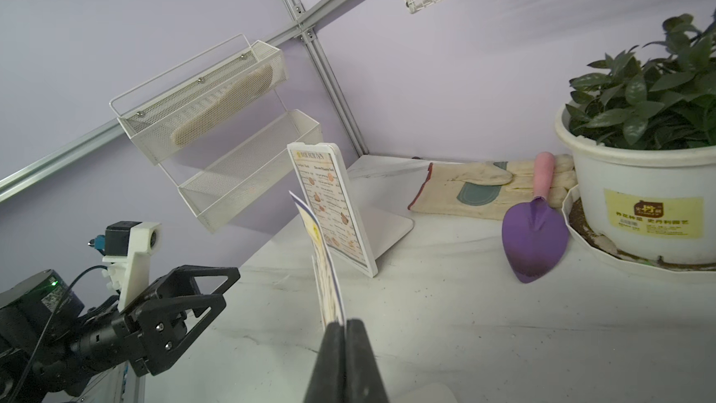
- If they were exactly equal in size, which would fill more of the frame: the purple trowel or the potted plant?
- The potted plant.
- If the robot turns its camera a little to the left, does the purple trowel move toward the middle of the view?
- No.
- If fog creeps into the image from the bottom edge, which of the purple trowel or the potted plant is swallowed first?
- The purple trowel.
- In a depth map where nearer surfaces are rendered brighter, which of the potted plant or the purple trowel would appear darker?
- The purple trowel.
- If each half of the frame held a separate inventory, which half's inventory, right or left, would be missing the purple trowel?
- Left.
